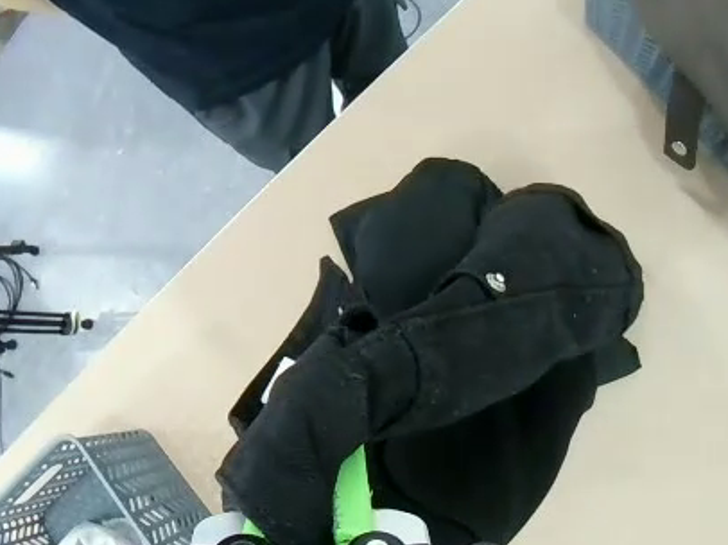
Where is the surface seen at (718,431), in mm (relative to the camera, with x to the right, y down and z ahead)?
(328, 143, 524)

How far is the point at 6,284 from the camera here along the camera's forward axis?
1744 millimetres

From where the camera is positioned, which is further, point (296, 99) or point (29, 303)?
point (29, 303)

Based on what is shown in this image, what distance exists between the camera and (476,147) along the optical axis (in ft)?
1.94

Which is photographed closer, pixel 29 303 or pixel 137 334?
pixel 137 334

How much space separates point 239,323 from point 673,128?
0.44m

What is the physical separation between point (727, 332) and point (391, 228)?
0.32 meters

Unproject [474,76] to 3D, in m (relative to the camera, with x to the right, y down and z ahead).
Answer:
(0.107, -0.186, 0.595)

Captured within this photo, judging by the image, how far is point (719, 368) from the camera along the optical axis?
528mm

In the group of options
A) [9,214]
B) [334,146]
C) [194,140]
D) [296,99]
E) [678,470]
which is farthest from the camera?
[9,214]

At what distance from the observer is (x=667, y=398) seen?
0.54 m

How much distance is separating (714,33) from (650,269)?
231mm

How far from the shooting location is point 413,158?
604mm

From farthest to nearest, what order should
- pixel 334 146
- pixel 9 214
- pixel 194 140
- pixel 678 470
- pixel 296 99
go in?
pixel 9 214 → pixel 194 140 → pixel 296 99 → pixel 334 146 → pixel 678 470

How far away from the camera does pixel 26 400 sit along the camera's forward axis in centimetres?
169.4

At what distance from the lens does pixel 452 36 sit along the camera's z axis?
23.72 inches

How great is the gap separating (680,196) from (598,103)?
11.5 centimetres

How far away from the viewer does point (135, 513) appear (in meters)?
0.52

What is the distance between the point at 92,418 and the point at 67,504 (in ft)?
0.37

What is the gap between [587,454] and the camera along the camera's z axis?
0.55 m

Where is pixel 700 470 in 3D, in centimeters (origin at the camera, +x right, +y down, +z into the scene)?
(31.3, 17.9, 52.5)

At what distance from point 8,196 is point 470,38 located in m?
1.67

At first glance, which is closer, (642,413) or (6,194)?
(642,413)
